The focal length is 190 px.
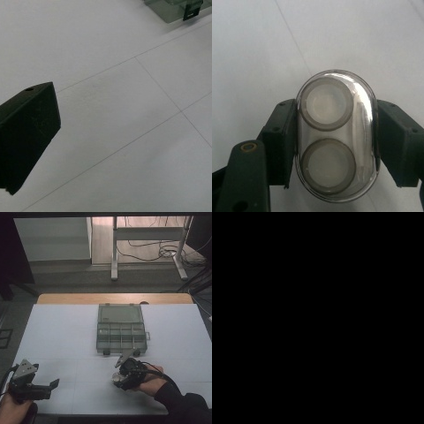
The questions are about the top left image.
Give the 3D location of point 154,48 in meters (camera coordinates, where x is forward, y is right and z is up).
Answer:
(0.246, 0.065, 0.077)

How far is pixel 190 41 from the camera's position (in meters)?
0.248

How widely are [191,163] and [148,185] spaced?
0.046 m

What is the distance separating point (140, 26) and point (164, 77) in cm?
9.3

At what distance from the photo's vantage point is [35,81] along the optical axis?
23.0 cm

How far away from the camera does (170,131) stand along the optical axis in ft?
0.618

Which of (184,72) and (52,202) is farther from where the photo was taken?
(184,72)

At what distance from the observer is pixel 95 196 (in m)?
0.165

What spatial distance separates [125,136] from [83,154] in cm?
4.3

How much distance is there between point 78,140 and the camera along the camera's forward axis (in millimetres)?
191

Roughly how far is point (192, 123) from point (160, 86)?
0.056 metres

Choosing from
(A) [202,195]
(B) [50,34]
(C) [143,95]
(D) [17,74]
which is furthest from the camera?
(B) [50,34]

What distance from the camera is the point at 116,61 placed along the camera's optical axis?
0.238 metres

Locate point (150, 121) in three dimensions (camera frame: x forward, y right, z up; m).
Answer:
(0.195, 0.047, -0.016)

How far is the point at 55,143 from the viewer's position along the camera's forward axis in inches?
7.52

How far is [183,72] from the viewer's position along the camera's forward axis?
0.224m

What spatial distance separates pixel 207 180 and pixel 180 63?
0.462 feet

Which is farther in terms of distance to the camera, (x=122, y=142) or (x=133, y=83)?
(x=133, y=83)

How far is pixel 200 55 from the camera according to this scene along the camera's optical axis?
9.23 inches

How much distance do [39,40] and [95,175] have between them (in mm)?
189

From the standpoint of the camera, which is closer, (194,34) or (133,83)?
(133,83)

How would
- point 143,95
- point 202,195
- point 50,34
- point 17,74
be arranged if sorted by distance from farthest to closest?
point 50,34, point 17,74, point 143,95, point 202,195

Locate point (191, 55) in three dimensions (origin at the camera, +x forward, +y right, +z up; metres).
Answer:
(0.236, 0.112, 0.067)
